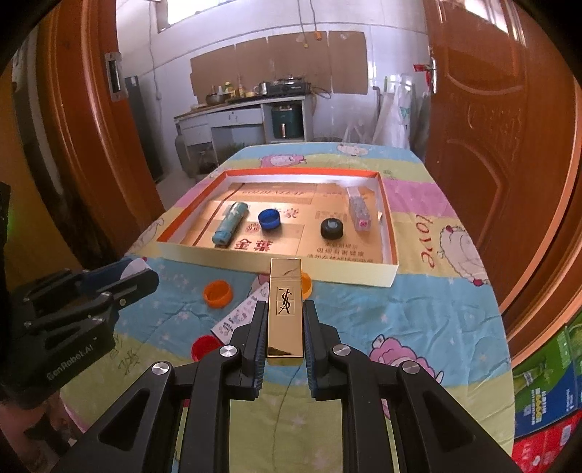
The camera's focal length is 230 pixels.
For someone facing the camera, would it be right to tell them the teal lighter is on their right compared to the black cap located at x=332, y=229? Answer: Yes.
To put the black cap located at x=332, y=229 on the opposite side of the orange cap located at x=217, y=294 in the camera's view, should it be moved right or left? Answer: Left.
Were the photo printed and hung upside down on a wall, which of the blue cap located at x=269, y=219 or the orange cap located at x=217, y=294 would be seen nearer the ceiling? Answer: The orange cap.
